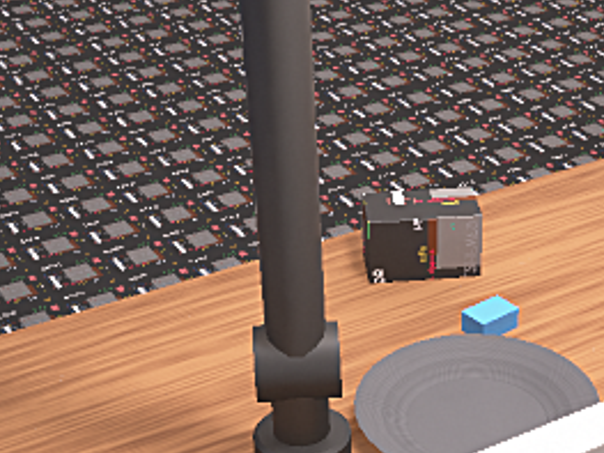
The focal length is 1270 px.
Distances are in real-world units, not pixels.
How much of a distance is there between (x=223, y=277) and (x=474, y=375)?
316 mm

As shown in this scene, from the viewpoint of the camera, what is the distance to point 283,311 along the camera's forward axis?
3.201 feet

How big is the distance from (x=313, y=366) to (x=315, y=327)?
31 millimetres

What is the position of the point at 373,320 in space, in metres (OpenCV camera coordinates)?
(0.070, 0.093, 1.262)

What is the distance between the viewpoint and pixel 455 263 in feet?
4.325

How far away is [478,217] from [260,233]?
398 millimetres

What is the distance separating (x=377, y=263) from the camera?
4.308ft

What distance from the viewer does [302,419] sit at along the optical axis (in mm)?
1022

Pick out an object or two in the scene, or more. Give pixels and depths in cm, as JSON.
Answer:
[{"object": "box", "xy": [421, 235], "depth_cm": 130.1}, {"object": "block", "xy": [490, 318], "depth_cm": 121.5}, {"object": "plate", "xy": [465, 396], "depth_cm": 113.5}]

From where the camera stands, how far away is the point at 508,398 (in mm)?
1129

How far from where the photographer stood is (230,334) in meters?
1.253

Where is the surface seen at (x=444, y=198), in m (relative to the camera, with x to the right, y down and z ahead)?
(0.148, -0.029, 1.329)

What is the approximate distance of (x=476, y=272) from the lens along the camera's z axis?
132.5 cm

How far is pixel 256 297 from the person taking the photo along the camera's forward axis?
4.301 feet
